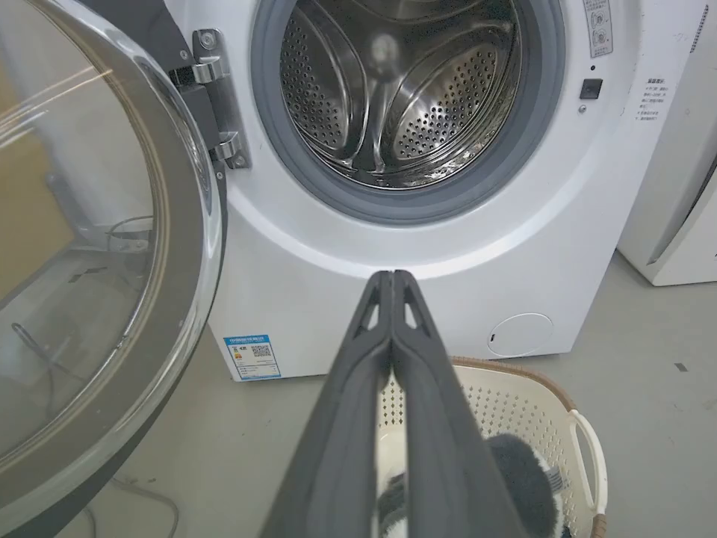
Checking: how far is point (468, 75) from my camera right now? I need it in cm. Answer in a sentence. The range from the camera to point (468, 75) is 68.9 centimetres.
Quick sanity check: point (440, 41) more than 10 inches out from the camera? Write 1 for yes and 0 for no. 1
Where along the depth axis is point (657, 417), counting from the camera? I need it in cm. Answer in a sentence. From the viewpoint of this photo, point (657, 417) is 54.8 centimetres away.
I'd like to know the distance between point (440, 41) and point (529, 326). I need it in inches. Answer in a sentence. distance from point (440, 41) to point (529, 326) is roughly 21.4 inches
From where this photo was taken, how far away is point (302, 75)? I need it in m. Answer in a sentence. Measured from the camera, point (302, 75) is 0.693 metres away.
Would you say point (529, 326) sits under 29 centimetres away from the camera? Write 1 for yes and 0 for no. 0
